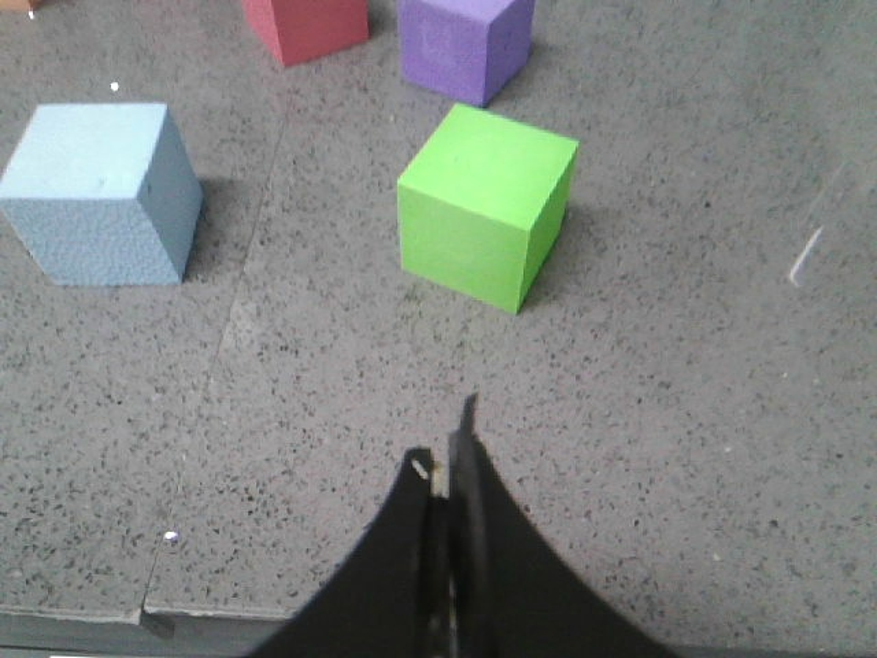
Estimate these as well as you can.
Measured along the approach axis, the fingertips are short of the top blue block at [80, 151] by 20.2 centimetres.
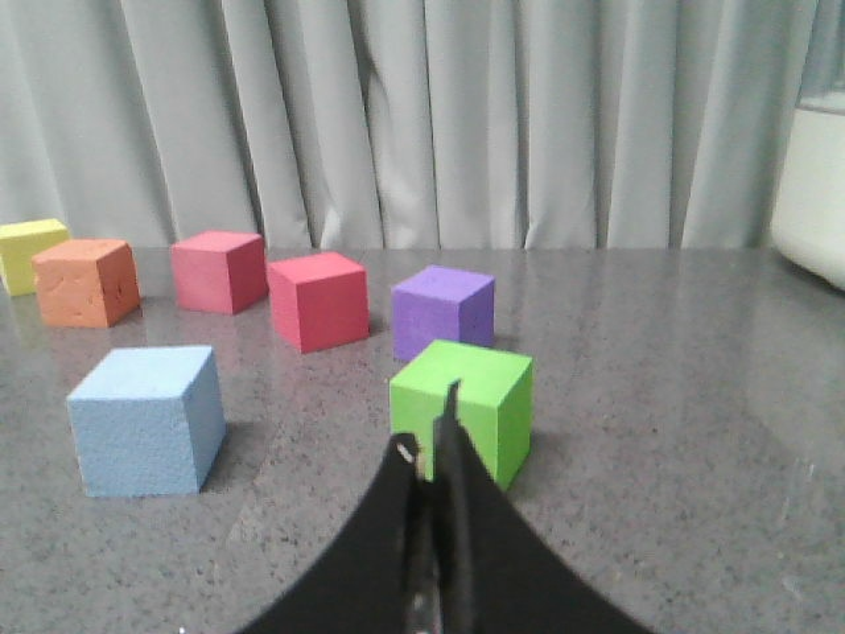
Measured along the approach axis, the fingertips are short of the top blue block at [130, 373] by 22.6 centimetres.
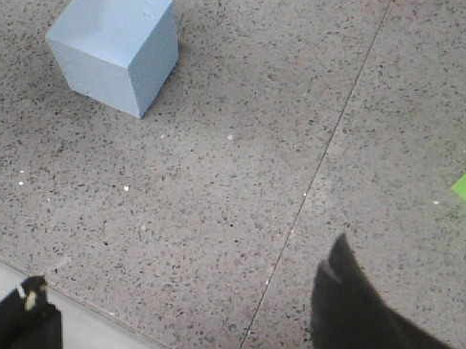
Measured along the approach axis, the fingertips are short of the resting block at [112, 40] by 20.8 centimetres.
